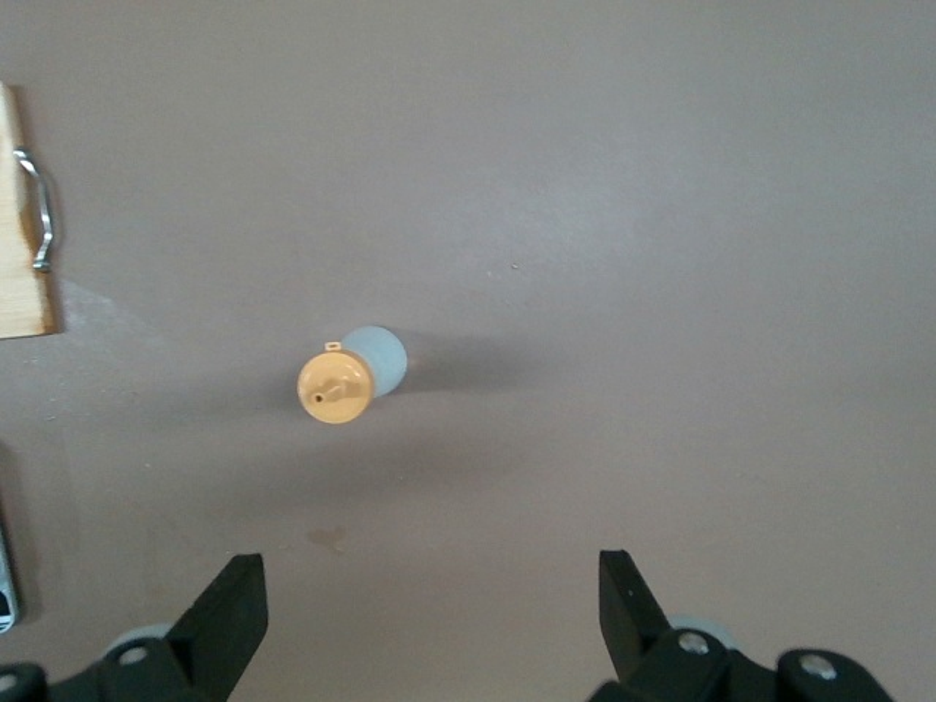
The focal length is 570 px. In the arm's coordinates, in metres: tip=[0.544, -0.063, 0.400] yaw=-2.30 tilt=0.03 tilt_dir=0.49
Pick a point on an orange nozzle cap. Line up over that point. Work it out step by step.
Orange nozzle cap: pixel (348, 378)
Going straight down, the gripper lands at: (469, 370)
Gap right in the image ≈ -0.083 m
Gap up in the image ≈ 0.017 m
Image right, in the arm's axes = (cos(yaw), sin(yaw)) = (cos(-2.30), sin(-2.30)) = (-0.666, -0.746)
Image up, in the arm's axes = (-sin(yaw), cos(yaw)) = (0.746, -0.666)
Move = gap right × image right + gap up × image up = -0.083 × (-0.666, -0.746) + 0.017 × (0.746, -0.666) = (0.068, 0.051) m
Target = tip + move = (0.544, -0.063) + (0.068, 0.051) = (0.612, -0.012) m
Distance to move = √(0.068² + 0.051²) = 0.085 m
Lined up to begin with (within 0.02 m)? 0.085 ≥ 0.02, so no
